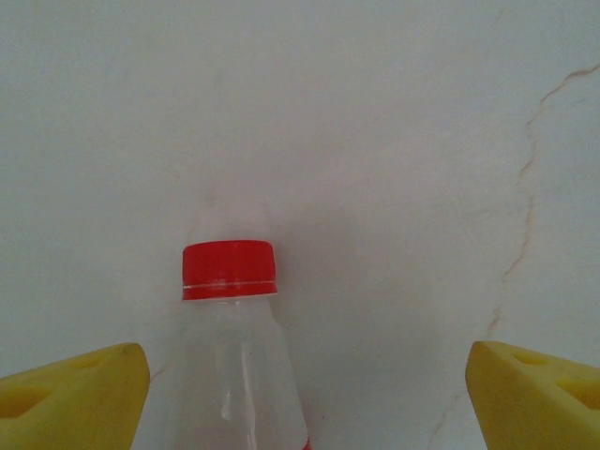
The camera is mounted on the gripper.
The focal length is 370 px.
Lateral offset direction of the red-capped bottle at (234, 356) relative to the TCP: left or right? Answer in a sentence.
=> To line up with the red-capped bottle at (234, 356), the gripper must shift left.
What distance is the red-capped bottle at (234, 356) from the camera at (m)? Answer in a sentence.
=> The scene depth at the red-capped bottle at (234, 356) is 0.114 meters.
